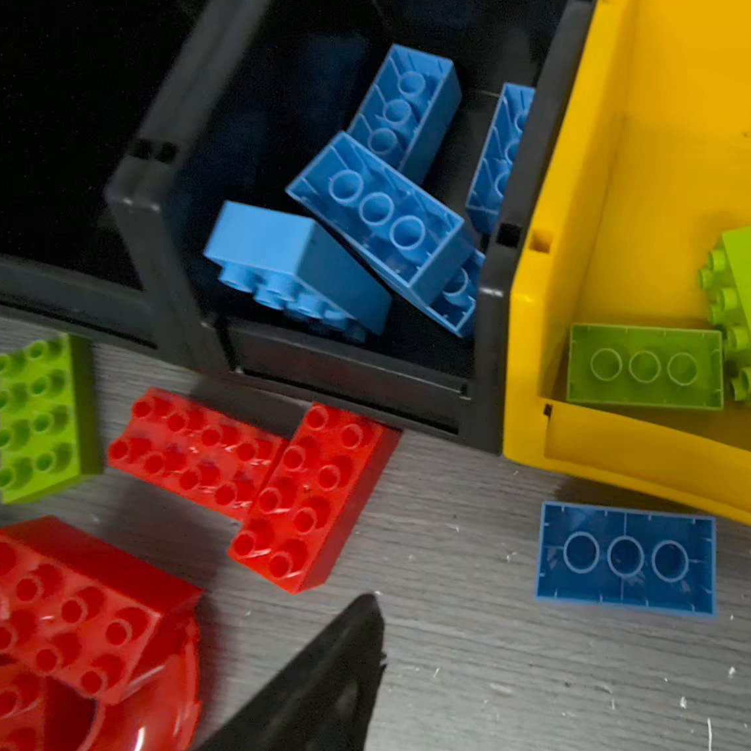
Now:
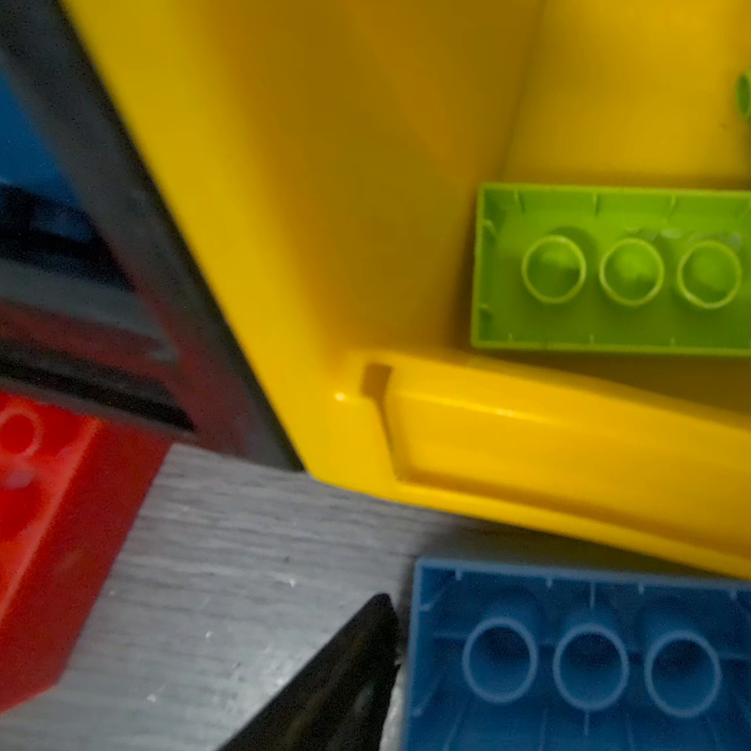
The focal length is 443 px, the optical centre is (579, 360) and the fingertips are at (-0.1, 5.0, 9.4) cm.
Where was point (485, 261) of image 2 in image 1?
[573, 360]
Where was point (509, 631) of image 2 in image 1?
[586, 538]
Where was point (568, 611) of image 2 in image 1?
[614, 528]
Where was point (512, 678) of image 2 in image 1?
[587, 561]
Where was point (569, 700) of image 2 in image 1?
[614, 572]
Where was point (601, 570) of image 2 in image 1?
[630, 508]
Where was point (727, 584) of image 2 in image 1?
[691, 515]
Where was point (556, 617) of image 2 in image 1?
[608, 532]
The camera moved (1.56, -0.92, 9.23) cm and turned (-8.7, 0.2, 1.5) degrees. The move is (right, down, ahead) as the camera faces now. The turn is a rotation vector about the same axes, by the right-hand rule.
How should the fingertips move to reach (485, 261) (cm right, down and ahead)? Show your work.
Same point in image 1: (573, 360)
Lens distortion: small
Without the rotation = (573, 360) rotated by (8.7, -0.2, -1.5) degrees = (570, 292)
Parallax in x = 570 − 485 = 85 px
Pixels from centre = 570 − 579 = -9 px
Depth = (focal length × move right − pixels from centre × move ahead) / parallax = (443 × 1.56 − (-9) × 9.23) / 85 = (691.08 − (-83.07)) / 85 = 774.15 / 85 = 9.1 cm
Right of the camera = (x − centre x) × depth / focal length = (485 − 579) × 9.1 / 443 = -1.9 cm
Down from the camera = (y − centre y) × depth / focal length = (261 − 360) × 9.1 / 443 = -2.0 cm
From the fingertips = (right, down, depth) − fingertips = (-1.9, -2.0, 9.1) − (-0.1, 5.0, 9.4) = (-1.8, -7.0, -0.3) cm
Between the fingers? no
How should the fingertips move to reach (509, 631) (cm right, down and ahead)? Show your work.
Same point in image 1: (586, 538)
Lens distortion: small
Without the rotation = (586, 538) rotated by (8.7, -0.2, -1.5) degrees = (588, 464)
Parallax in y = 464 − 631 = -167 px
Pixels from centre = 464 − 360 = 104 px
Depth = (focal length × move down − pixels from centre × move ahead) / parallax = (443 × (-0.92) − 104 × 9.23) / (-167) = (-407.56 − 959.92) / (-167) = -1367.48 / (-167) = 8.2 cm
Right of the camera ≈ -1.3 cm
Down from the camera ≈ 4.7 cm
From the fingertips = (right, down, depth) − fingertips = (-1.3, 4.7, 8.2) − (-0.1, 5.0, 9.4) = (-1.2, -0.3, -1.2) cm
Between the fingers? yes
